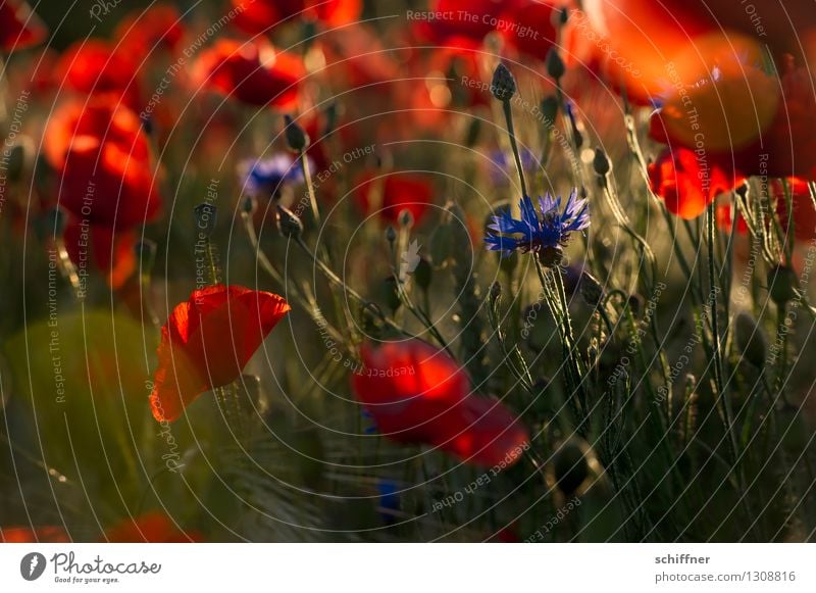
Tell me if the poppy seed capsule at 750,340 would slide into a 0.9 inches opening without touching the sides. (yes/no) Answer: Yes.
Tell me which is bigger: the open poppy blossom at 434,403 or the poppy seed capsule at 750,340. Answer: The open poppy blossom.
